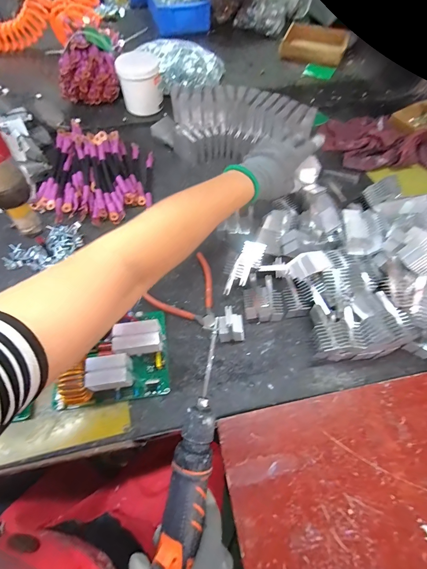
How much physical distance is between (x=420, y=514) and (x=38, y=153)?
84.0 centimetres

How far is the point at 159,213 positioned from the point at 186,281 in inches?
7.57

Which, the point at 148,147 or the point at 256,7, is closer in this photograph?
the point at 148,147

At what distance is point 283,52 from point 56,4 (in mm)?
672

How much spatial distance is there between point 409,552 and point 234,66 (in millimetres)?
1065

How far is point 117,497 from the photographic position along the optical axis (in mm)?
544

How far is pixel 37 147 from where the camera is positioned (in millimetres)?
606

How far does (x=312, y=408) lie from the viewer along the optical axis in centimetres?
37.3

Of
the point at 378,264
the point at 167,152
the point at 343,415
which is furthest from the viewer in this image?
the point at 167,152

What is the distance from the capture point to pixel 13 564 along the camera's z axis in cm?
22.6

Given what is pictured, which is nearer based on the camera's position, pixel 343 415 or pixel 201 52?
pixel 343 415

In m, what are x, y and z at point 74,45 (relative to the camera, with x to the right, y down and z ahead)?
(-0.326, -0.562, 0.679)

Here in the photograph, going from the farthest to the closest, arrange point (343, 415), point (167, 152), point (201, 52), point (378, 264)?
point (201, 52) → point (167, 152) → point (378, 264) → point (343, 415)

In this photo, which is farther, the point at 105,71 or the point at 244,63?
the point at 244,63

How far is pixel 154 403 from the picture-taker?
1.256 feet

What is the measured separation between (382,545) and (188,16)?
4.283ft

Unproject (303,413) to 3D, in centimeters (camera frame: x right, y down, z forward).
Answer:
(11.4, 16.4, 37.0)

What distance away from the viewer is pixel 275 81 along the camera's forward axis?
81.5 cm

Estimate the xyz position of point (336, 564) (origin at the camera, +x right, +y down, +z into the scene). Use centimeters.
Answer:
(12.5, 28.5, 29.5)

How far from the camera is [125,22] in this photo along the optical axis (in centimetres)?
103.5

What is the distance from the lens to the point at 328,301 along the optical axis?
44.0cm

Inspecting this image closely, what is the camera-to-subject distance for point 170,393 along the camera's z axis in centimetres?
38.8

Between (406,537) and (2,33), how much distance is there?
1.406m
